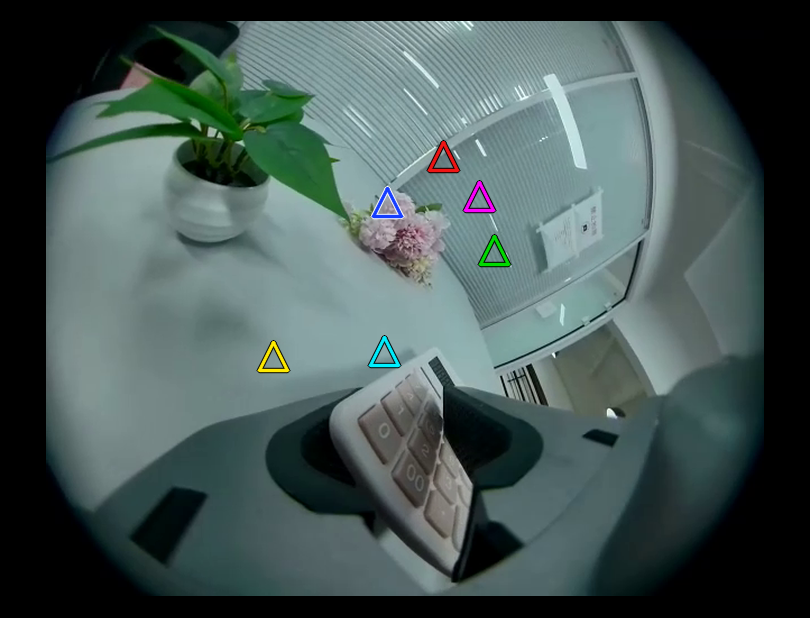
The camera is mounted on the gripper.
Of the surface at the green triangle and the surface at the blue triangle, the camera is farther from the surface at the green triangle.
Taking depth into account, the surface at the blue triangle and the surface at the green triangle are 0.815 metres apart.
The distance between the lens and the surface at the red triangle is 0.521 metres.
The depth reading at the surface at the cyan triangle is 0.154 metres.
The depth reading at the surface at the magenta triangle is 0.627 metres.
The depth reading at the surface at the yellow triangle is 0.078 metres.
